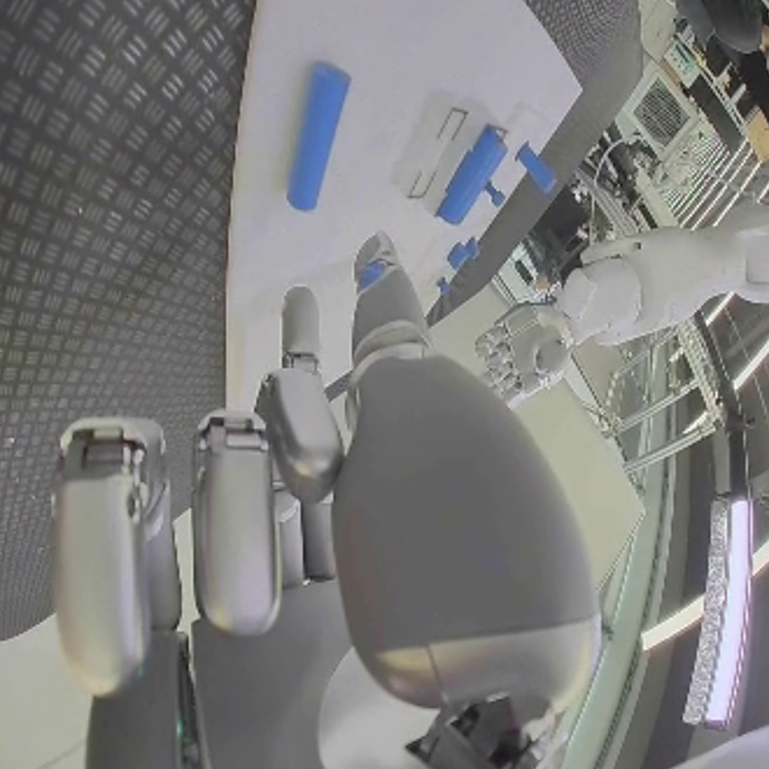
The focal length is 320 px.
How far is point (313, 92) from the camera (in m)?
0.095
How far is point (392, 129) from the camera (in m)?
0.147
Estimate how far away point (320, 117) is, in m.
0.099
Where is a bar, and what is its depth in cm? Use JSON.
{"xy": [318, 136], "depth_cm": 10.5}
